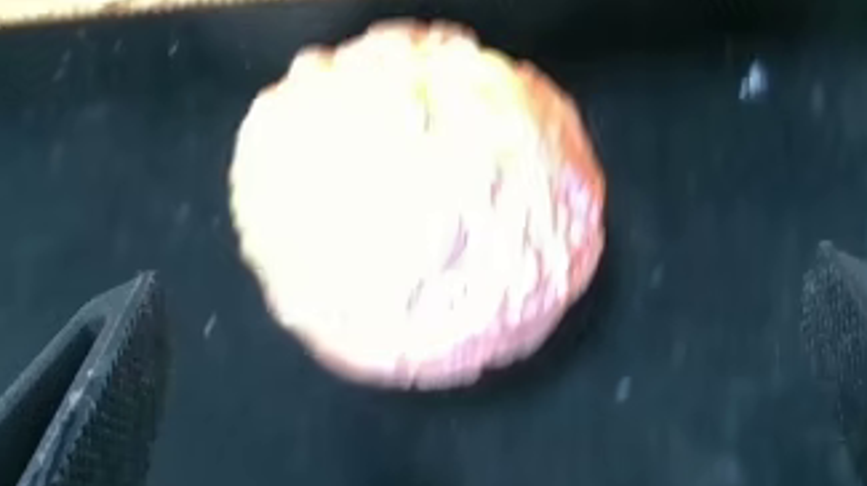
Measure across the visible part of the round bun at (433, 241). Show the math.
Real size ~ 7.2 cm
Endpoints: (351, 38), (486, 370)
Size in pixels = sqrt((486 - 351)**2 + (370 - 38)**2) = 358 px
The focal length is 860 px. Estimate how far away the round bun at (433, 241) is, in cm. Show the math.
Distance = focal length * real size / size in pixels = 860 * 7.2 / 358 = 17.3 cm
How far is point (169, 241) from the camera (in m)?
0.209
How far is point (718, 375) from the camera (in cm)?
21.1
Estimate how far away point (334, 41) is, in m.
0.206
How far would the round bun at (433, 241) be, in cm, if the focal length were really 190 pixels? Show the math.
Distance = focal length * real size / size in pixels = 190 * 7.2 / 358 = 3.8 cm
